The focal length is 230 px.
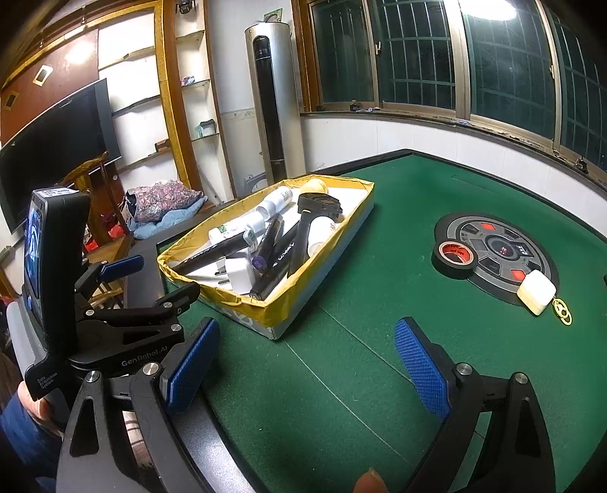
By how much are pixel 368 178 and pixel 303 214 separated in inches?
10.12

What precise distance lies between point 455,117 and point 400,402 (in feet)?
5.083

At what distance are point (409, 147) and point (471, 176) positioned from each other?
932 millimetres

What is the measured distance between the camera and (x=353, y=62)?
4.375 ft

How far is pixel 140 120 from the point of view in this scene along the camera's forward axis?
122.5cm

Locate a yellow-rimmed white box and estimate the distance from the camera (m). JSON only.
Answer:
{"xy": [292, 299], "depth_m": 0.182}

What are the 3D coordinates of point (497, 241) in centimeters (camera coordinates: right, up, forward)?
(29.1, 2.3, 26.5)

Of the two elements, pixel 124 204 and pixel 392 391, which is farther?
pixel 124 204

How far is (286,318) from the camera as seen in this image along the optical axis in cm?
18.3

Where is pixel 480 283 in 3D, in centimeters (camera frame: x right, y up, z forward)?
(20.1, -3.0, 21.1)

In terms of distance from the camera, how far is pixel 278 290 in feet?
0.561

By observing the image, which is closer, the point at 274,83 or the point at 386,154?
the point at 386,154

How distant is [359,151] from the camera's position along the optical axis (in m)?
1.603

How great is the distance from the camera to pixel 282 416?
13.7 cm

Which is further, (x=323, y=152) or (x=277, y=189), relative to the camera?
(x=323, y=152)

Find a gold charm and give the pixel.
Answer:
[561,310]

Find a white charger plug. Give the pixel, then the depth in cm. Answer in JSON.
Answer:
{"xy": [239, 271], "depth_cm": 21.6}

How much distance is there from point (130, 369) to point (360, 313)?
0.625 ft

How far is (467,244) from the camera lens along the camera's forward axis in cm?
24.6

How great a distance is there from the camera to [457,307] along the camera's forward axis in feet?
0.637
